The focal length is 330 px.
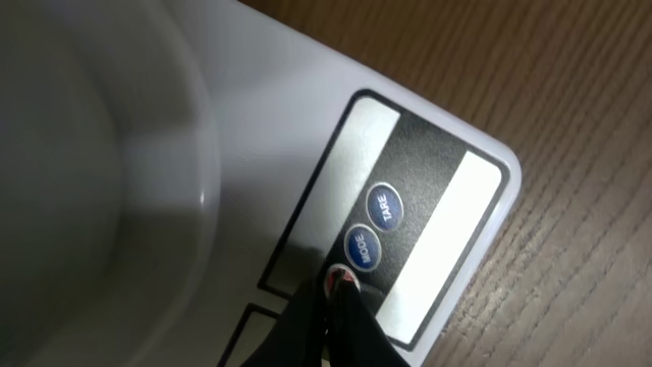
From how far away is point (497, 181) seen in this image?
10.4 cm

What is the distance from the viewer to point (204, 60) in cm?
9.4

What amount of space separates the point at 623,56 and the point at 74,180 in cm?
17.8

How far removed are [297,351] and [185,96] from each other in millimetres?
65

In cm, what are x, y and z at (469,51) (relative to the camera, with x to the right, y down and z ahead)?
(4.9, -4.6, 11.5)

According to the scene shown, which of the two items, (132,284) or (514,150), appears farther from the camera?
(514,150)

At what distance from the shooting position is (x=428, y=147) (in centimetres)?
10.0

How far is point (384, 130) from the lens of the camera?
0.098m

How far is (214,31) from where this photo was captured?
94 mm

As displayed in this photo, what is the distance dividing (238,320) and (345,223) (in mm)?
45

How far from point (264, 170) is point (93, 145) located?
4.4 centimetres

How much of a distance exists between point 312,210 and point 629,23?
12.6cm

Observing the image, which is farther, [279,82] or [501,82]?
[501,82]

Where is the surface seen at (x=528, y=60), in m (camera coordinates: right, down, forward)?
(0.070, -0.043, 0.115)

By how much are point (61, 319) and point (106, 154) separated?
49 millimetres

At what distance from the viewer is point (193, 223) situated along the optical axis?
8.6cm

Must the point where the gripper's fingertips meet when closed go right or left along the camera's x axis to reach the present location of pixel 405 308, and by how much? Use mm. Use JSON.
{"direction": "right", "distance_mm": 26}

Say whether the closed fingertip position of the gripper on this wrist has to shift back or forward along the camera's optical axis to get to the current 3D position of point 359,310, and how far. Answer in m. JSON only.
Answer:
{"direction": "back", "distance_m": 0.021}

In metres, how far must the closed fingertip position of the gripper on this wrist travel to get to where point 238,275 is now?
0.028

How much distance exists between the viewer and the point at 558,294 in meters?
0.122

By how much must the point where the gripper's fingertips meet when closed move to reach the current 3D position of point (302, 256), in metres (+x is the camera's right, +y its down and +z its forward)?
(-0.007, -0.011, 0.007)

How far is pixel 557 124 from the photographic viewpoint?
0.117 metres

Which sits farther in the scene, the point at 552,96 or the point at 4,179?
the point at 552,96

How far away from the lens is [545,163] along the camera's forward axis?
118mm

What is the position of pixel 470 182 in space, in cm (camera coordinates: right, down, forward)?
(4.4, 0.0, 10.3)
